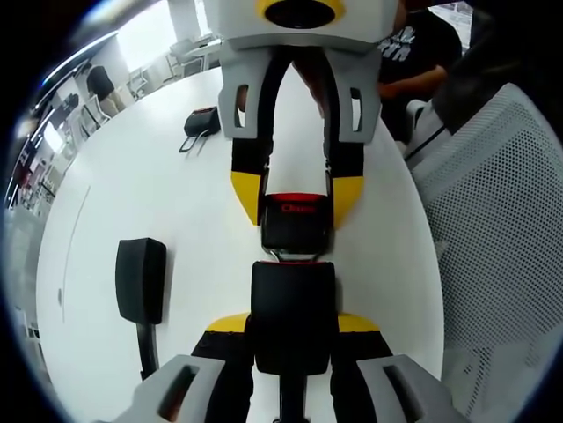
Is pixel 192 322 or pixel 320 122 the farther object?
pixel 320 122

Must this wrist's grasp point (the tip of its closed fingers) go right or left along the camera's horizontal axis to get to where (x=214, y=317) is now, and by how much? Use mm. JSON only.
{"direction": "left", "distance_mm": 60}

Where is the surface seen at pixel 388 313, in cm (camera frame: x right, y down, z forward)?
(7.5, 6.8, 11.5)

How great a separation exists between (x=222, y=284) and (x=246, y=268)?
2.4cm

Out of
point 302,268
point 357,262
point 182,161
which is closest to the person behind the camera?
point 302,268

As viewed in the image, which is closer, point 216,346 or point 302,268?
point 216,346

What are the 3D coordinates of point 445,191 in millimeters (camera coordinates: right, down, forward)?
(167, -34, 145)

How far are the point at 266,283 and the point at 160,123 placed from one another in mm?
344

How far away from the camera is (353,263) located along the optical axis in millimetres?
134

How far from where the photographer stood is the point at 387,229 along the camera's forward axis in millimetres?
144

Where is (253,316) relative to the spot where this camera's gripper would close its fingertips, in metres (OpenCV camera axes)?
(-0.024, -0.005, -0.020)

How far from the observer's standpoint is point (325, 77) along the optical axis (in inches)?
3.35

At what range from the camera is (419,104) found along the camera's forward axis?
15.53 inches

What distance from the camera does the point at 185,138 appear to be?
21.2 centimetres

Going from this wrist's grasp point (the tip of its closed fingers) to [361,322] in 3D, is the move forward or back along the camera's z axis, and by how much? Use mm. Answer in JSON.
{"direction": "back", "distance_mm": 34}

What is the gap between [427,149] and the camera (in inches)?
6.34

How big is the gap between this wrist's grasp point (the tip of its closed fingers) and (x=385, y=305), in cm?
7.0

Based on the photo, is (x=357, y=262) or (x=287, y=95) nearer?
(x=357, y=262)

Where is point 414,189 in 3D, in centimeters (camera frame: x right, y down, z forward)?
(13.0, -3.4, 15.9)

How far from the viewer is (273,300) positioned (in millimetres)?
98

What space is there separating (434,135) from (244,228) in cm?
22.9

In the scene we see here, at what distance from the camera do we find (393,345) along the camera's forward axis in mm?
103

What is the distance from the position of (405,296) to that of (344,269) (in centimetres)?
5.8

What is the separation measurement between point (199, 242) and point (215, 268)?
1.11 inches

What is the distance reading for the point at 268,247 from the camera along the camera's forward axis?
126 millimetres

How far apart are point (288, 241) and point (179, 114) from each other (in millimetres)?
312

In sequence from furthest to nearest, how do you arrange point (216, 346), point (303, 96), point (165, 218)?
point (303, 96) → point (165, 218) → point (216, 346)
